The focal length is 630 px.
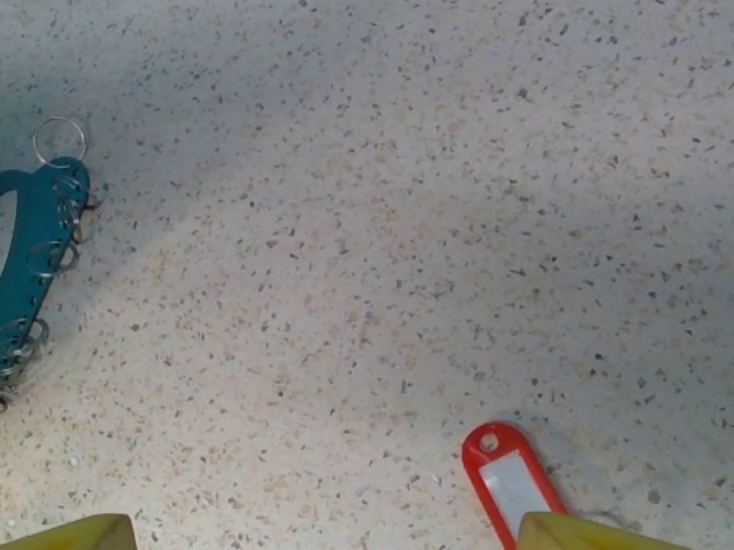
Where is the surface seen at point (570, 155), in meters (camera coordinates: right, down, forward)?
(0.070, -0.041, 0.226)

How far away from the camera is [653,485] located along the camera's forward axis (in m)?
0.188

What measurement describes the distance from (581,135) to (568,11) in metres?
0.051

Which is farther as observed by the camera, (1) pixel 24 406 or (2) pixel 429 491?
(1) pixel 24 406

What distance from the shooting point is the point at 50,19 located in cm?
33.9

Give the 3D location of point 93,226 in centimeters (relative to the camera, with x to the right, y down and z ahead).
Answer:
(-12.8, -2.3, 28.6)

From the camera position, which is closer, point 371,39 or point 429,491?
point 429,491

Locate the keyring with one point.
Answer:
(39, 278)

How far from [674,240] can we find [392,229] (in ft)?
0.306

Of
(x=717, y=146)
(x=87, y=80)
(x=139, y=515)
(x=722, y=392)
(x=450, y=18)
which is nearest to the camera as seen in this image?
(x=722, y=392)

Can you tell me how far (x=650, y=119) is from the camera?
0.221 m

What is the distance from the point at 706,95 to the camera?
0.715 ft

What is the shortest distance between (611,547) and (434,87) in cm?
20.3

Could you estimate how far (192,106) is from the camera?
0.942 ft

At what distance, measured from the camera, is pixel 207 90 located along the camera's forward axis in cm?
28.7

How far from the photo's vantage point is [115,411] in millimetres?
252

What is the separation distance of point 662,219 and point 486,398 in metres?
0.081

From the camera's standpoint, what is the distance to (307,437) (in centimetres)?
22.4

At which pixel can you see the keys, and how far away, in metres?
(506,483), 0.199 metres
